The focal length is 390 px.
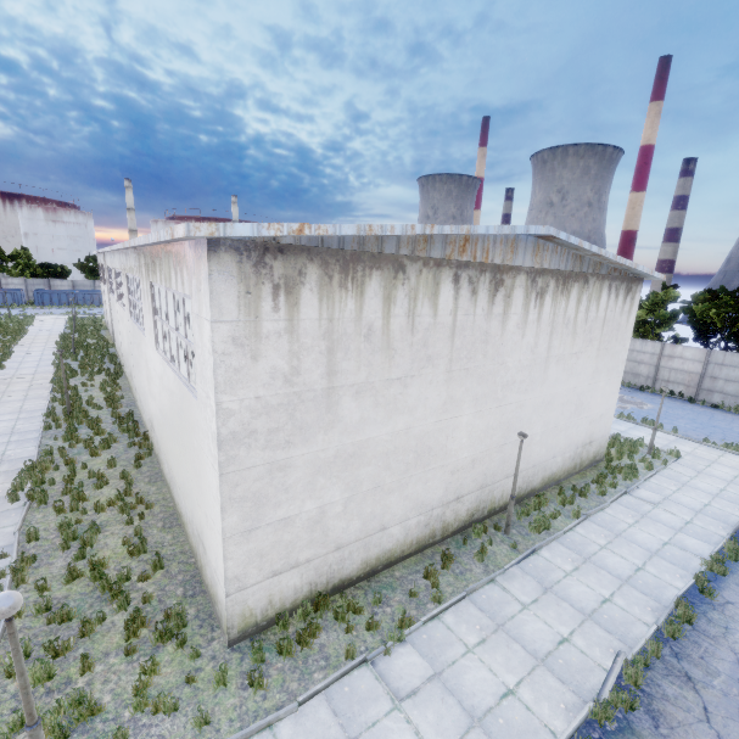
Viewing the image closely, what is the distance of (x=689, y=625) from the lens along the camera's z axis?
892cm

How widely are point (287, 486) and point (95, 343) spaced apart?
35.1 m

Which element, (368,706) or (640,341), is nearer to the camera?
(368,706)

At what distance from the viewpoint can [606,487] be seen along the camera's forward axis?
590 inches

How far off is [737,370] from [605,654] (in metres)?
27.1

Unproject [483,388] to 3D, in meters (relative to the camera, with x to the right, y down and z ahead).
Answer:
(3.25, 0.56, 10.93)

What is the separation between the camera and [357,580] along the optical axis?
972 centimetres

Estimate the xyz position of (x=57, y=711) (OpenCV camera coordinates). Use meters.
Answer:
(-5.30, 5.83, 6.67)

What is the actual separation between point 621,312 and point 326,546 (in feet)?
45.1

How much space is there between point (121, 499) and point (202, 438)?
21.4ft

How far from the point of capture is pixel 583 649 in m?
8.24

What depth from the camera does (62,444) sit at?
1637cm

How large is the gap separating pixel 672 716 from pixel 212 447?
9.84m

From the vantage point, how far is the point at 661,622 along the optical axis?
8.82 meters

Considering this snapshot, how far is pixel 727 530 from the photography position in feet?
41.4

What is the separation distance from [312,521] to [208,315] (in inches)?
191

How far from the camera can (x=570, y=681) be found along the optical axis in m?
7.56

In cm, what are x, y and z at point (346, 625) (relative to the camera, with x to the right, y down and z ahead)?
(-51, 570, 860)

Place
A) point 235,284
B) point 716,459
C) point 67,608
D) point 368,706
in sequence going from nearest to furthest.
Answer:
1. point 235,284
2. point 368,706
3. point 67,608
4. point 716,459

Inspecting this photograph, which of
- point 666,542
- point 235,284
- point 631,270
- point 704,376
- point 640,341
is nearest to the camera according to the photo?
point 235,284

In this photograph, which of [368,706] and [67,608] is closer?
[368,706]

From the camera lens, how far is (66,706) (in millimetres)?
6826

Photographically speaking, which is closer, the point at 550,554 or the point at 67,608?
the point at 67,608
